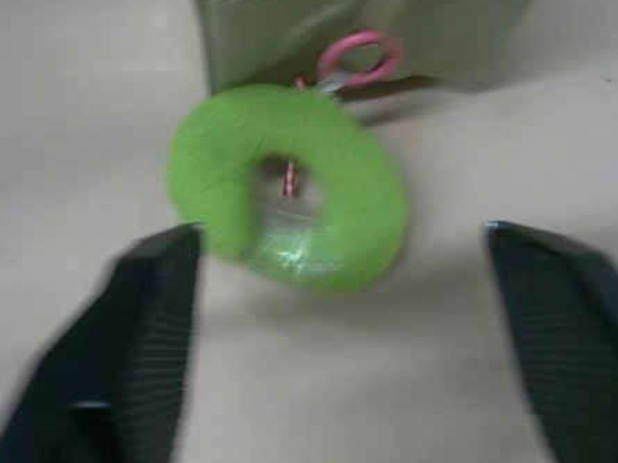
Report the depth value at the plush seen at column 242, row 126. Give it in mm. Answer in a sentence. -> The plush seen at column 242, row 126 sits 165 mm from the camera.
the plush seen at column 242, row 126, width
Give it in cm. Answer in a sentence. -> From the image, the width of the plush seen at column 242, row 126 is estimated at 7.4 cm.
